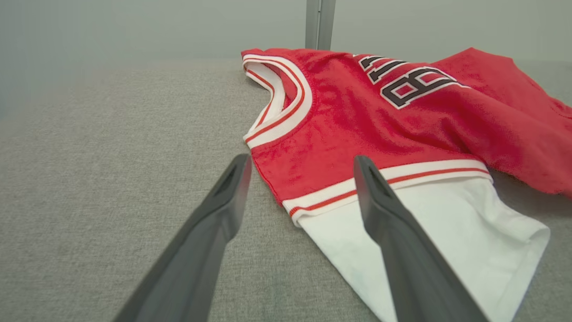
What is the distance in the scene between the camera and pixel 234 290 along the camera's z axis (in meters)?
0.151

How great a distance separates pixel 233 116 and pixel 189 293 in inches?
8.54

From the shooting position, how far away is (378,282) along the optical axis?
149 mm

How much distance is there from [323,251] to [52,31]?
83.0cm

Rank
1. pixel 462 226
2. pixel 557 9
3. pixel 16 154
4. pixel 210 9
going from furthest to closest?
pixel 557 9 > pixel 210 9 > pixel 16 154 > pixel 462 226

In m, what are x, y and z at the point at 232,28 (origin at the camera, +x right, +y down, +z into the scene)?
(-0.138, -0.343, 0.653)

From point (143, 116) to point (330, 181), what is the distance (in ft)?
0.679

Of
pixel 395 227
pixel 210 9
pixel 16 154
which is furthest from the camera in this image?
pixel 210 9

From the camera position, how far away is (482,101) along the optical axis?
17.7 cm

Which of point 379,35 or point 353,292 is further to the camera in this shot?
point 379,35

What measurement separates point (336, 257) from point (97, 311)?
0.453 ft

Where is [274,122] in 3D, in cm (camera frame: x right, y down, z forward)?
(-1.0, -3.4, 22.7)

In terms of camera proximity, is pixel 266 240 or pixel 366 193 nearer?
pixel 366 193

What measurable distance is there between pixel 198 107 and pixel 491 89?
29.5 centimetres

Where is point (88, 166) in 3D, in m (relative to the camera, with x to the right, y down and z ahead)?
(-0.165, 0.004, 0.217)

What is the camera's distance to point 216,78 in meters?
0.332

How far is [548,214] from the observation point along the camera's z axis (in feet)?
0.591

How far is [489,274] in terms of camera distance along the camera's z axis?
0.491ft

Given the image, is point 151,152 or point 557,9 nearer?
point 151,152

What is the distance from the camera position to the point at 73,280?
15.4 centimetres

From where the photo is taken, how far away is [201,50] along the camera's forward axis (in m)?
0.681

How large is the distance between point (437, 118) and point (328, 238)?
12.7cm

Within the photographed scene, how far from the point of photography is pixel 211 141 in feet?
0.771
